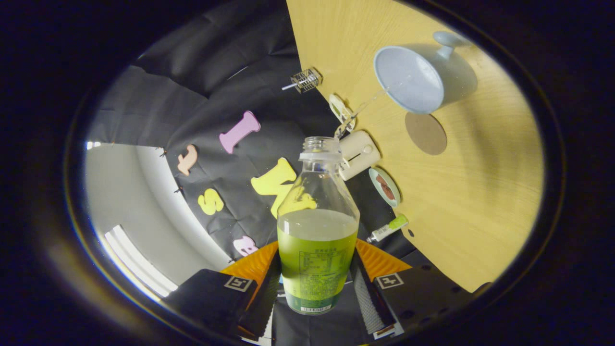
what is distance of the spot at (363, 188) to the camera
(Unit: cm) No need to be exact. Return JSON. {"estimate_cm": 79}
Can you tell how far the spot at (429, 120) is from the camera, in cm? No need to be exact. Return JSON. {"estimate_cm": 19}
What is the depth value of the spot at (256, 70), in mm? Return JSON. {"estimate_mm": 649}
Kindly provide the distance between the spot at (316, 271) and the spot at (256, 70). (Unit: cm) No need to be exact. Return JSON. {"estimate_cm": 102}
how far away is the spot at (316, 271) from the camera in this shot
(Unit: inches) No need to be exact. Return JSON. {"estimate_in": 3}
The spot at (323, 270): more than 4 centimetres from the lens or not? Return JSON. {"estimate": true}
